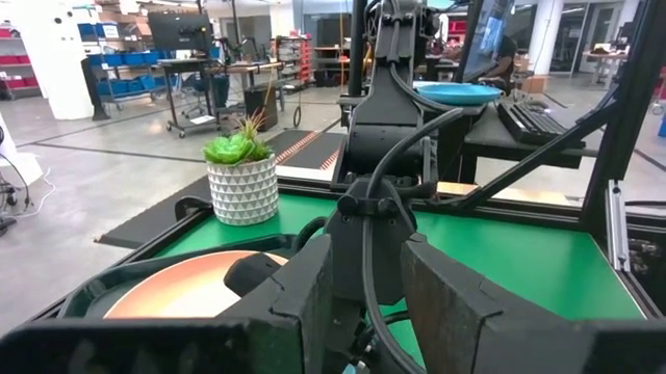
The distance between the lens and pixel column 622, row 209 is 57.1 centimeters.
The distance from pixel column 622, row 209 to pixel column 477, row 116 is 57.1 centimeters.
In camera coordinates, pixel column 616, row 342 has a depth of 3.5 centimeters.
